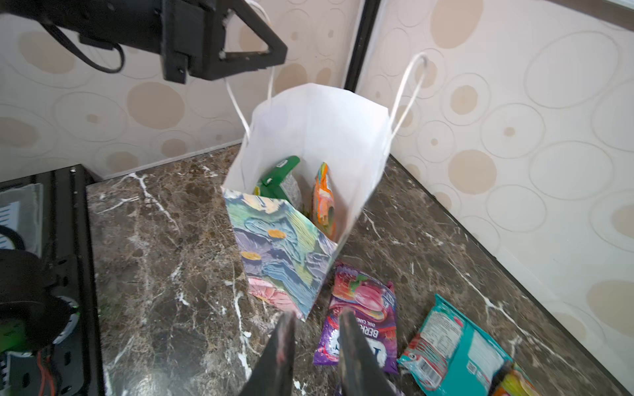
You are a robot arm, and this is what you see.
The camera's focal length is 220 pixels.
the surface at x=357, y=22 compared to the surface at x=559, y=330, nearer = The surface at x=559, y=330.
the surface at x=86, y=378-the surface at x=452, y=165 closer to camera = The surface at x=86, y=378.
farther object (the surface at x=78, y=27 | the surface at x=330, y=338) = The surface at x=330, y=338.
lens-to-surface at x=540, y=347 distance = 42 cm.
